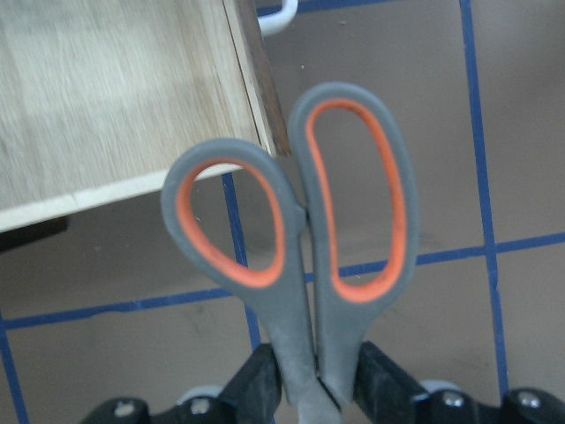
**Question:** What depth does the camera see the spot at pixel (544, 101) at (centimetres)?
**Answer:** 38.7 cm.

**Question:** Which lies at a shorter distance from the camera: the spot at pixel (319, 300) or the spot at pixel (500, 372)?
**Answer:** The spot at pixel (319, 300).

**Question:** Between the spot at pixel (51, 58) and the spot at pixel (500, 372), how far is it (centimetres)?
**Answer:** 47.6 cm.

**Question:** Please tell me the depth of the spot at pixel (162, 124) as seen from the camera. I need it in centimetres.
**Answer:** 26.9 cm.

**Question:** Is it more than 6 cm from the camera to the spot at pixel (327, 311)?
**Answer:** Yes.

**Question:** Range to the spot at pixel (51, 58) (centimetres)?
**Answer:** 25.3 cm.

